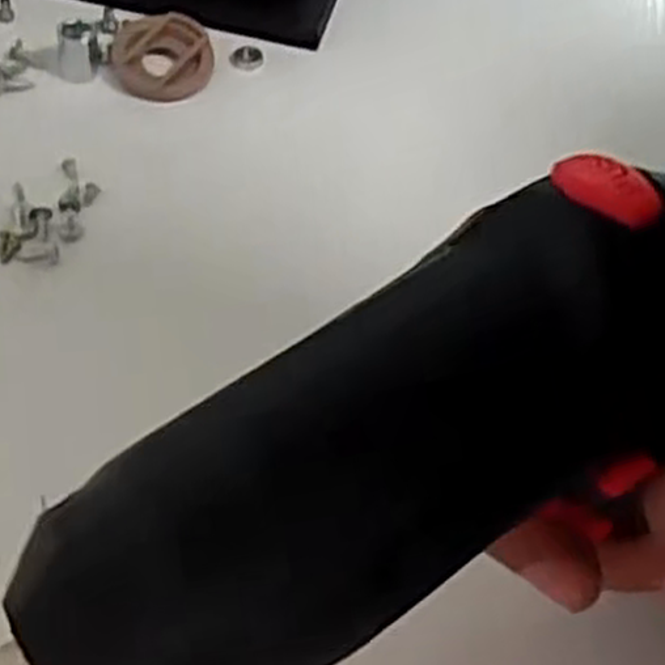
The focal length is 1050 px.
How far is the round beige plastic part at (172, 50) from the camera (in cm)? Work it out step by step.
Endpoints: (107, 59), (215, 59)
True span ≈ 3.8 cm
Span in pixels = 215 − 107 = 108 px
Depth = focal length × true span / span in pixels = 1050 × 3.8 / 108 = 36.9 cm
